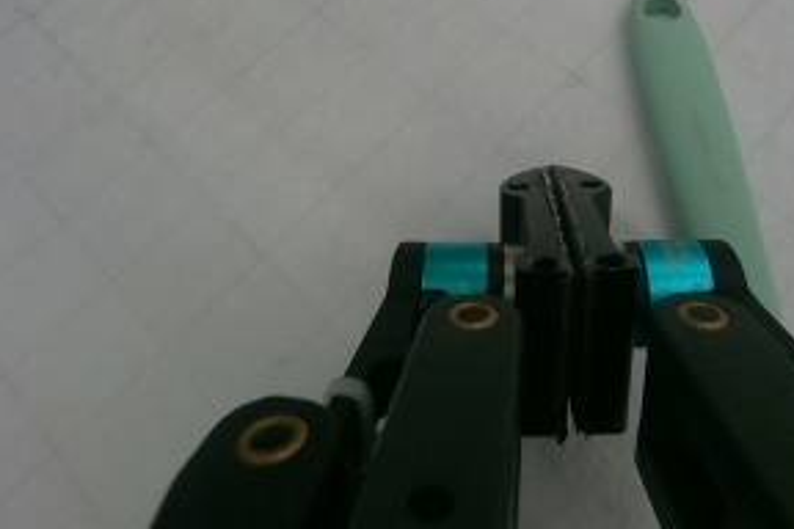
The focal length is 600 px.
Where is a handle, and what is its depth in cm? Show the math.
Position in the image: (696, 130)
Edges: (661, 167), (738, 142)
Size in the image = √((738 - 661)² + (167 - 142)²) = 81 px
Actual size ≈ 1.6 cm
Depth = focal length · actual size / size in the image = 600 · 1.6 / 81 = 11.9 cm
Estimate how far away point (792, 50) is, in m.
0.128
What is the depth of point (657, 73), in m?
0.126
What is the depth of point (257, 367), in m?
0.107
